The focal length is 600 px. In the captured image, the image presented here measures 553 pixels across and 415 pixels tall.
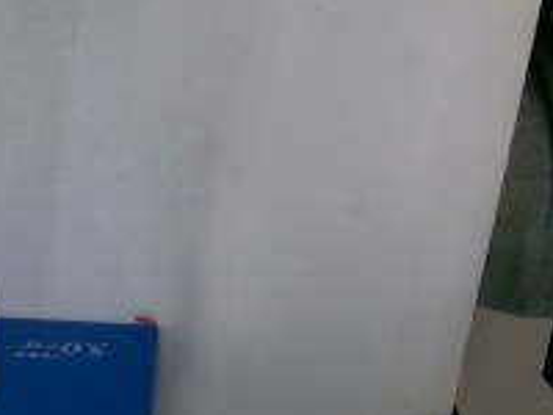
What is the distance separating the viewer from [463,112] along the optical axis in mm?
260

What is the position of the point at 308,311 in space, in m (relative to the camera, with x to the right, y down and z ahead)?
(0.013, 0.046, 0.266)

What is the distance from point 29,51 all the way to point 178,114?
0.203 feet

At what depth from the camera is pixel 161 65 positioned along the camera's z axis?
0.24m

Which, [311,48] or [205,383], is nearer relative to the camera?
[311,48]

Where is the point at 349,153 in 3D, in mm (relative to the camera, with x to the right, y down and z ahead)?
(29, -22, 256)

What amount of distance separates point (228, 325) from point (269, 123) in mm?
89

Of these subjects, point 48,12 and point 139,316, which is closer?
point 48,12

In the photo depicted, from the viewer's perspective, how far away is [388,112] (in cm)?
25.5

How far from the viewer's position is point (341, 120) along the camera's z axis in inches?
9.94

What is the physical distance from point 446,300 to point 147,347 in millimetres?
135

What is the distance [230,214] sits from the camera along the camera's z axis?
0.25 metres

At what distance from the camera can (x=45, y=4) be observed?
225mm

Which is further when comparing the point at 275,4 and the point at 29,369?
the point at 275,4

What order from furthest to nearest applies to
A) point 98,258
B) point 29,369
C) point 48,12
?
point 98,258, point 48,12, point 29,369

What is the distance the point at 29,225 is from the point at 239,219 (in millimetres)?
87

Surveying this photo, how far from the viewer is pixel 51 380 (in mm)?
198

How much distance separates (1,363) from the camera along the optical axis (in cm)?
20.3

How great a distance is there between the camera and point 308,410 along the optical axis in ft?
0.91

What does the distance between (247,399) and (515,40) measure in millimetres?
190

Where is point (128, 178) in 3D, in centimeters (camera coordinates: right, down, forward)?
(-6.1, -1.2, 24.2)

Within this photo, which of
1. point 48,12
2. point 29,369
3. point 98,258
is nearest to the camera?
point 29,369

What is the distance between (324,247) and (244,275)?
0.04 meters
